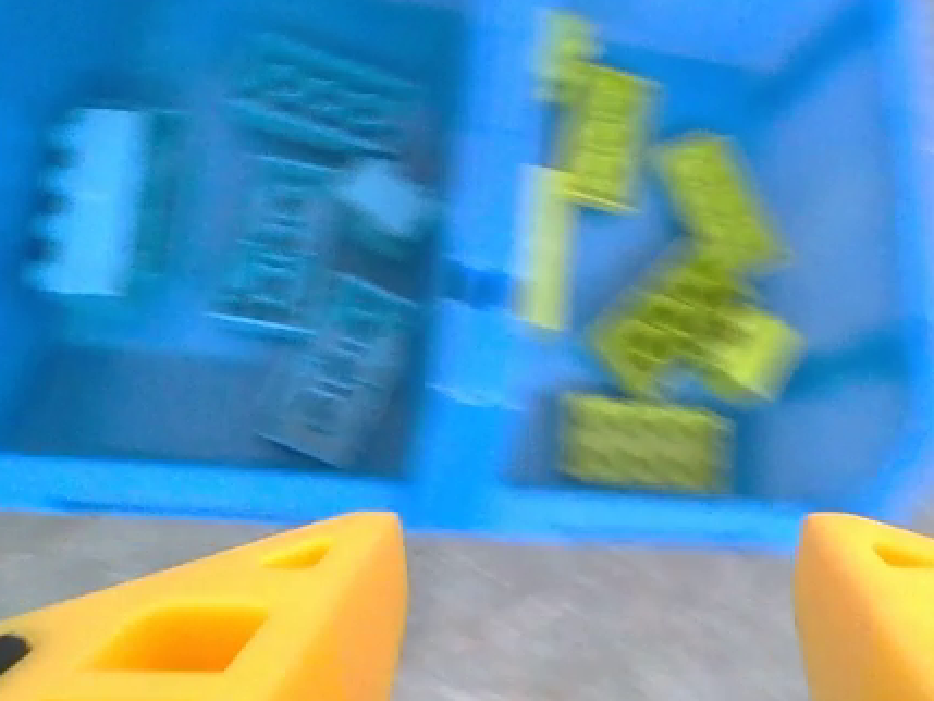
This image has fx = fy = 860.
Hey, is the light-blue lego seen at (301, 92) within 200 mm of your fingertips right now? no
